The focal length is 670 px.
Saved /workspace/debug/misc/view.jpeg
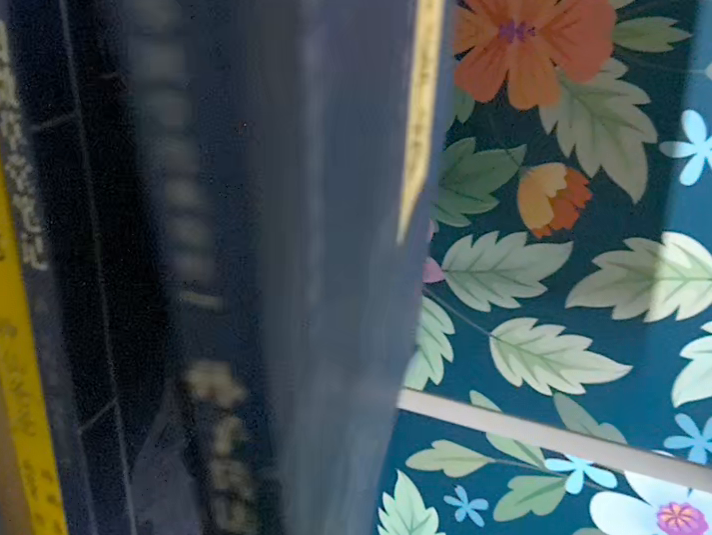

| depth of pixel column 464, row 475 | 45.9 centimeters |
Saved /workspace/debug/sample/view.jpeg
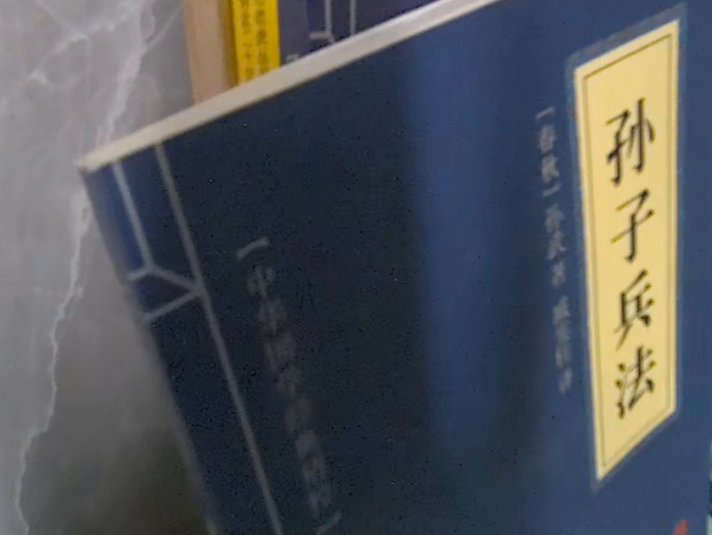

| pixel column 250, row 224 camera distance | 8.6 centimeters |
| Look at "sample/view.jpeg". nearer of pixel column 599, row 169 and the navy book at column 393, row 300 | the navy book at column 393, row 300 |
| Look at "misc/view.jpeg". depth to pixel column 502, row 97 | 34.4 centimeters |
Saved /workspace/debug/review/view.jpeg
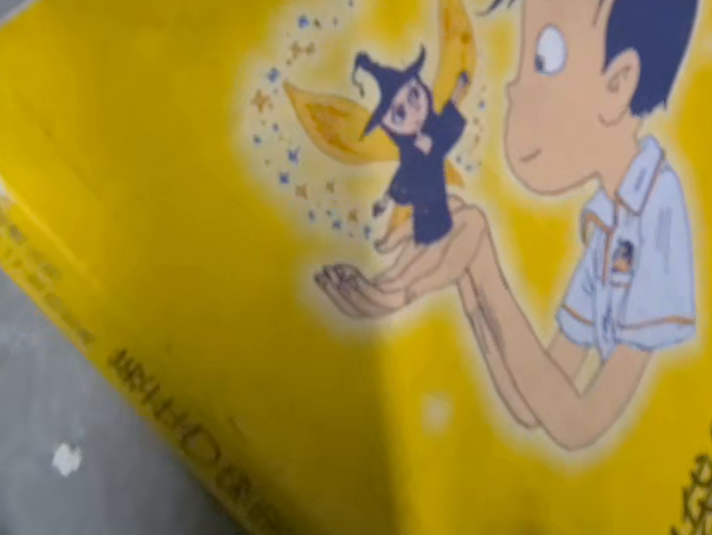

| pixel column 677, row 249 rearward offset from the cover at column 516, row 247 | 3.0 centimeters |
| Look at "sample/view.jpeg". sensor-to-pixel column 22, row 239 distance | 13.2 centimeters |
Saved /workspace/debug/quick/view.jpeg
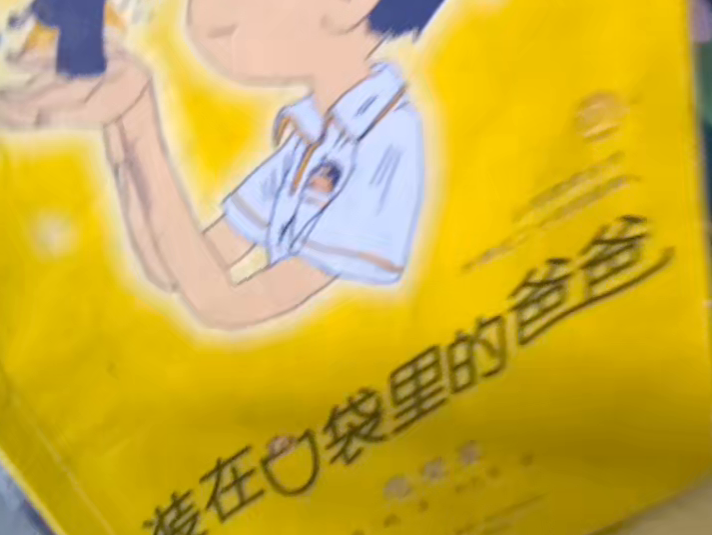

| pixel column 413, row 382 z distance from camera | 14.6 centimeters |
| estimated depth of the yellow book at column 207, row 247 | 11.9 centimeters |
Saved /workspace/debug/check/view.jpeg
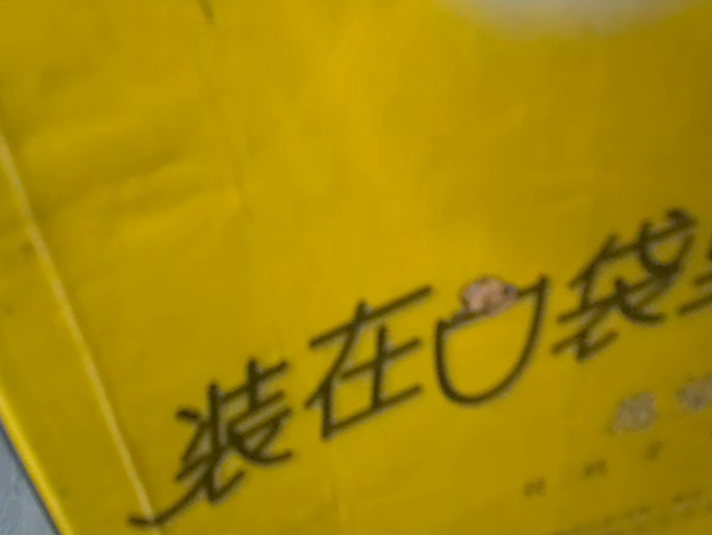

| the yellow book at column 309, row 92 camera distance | 5.1 centimeters |
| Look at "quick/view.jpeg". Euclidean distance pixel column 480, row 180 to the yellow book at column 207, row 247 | 5.1 centimeters |
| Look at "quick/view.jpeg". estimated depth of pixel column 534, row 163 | 12.8 centimeters |
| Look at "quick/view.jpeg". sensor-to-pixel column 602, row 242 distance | 13.9 centimeters |
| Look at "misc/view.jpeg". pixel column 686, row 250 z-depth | 34.6 centimeters |
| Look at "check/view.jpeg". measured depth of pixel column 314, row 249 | 5.8 centimeters |
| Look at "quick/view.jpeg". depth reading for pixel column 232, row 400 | 13.7 centimeters |
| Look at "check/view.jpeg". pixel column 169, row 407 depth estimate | 6.0 centimeters |
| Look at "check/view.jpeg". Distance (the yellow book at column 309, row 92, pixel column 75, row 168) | 1.9 centimeters |
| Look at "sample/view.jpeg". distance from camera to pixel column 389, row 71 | 9.8 centimeters |
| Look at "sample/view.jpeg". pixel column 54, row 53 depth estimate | 13.0 centimeters |
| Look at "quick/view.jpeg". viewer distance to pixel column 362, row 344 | 13.8 centimeters |
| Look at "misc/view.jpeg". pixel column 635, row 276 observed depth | 36.2 centimeters |
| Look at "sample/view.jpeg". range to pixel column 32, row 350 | 13.8 centimeters |
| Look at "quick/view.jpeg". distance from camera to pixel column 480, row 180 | 12.7 centimeters |
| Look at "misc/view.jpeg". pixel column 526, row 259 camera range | 37.8 centimeters |
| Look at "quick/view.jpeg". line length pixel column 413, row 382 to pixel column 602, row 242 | 4.5 centimeters |
